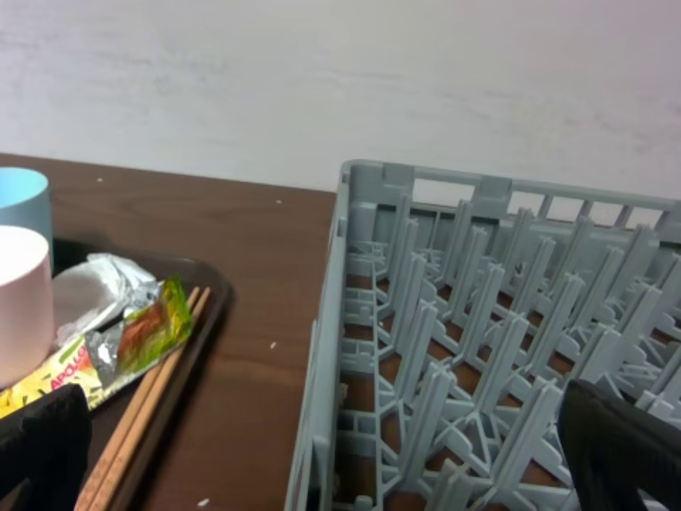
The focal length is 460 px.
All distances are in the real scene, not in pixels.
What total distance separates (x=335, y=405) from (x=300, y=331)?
18.2cm

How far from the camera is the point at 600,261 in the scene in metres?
0.426

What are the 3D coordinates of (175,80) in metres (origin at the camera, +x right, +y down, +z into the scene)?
(-0.202, -0.214, 0.553)

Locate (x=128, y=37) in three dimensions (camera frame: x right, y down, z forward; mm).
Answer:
(-251, -257, 531)

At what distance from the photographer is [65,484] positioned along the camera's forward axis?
0.233 feet

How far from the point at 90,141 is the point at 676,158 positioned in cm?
75.4

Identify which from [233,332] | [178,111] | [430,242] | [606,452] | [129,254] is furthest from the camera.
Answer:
[178,111]

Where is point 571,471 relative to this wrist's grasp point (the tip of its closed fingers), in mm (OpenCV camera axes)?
(46, 6, -8)

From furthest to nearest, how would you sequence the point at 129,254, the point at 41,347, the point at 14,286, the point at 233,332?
the point at 129,254
the point at 233,332
the point at 41,347
the point at 14,286

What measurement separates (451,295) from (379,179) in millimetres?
132

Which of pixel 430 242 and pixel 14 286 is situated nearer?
pixel 14 286

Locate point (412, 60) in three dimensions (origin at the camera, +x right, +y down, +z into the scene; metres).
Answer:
(0.083, -0.227, 0.536)

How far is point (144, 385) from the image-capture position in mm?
290

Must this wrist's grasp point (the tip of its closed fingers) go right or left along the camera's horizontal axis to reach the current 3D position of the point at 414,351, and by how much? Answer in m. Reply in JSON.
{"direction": "right", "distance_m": 0.049}

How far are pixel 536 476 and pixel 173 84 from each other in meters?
0.546

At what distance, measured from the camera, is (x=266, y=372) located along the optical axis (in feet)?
1.078

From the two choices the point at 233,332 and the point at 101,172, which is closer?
the point at 233,332

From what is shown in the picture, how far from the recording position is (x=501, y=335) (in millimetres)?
278

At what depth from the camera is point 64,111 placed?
576 mm

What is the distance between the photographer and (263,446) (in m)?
0.277

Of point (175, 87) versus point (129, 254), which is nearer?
point (129, 254)

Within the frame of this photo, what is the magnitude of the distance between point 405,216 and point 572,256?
0.511 feet

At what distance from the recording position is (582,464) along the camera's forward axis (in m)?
0.083

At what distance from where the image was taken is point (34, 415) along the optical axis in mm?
68

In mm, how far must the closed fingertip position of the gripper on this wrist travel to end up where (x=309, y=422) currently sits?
85

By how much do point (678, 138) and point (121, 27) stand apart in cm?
68.7

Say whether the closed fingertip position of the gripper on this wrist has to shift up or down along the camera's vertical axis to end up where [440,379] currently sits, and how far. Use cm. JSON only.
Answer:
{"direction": "down", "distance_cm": 2.5}
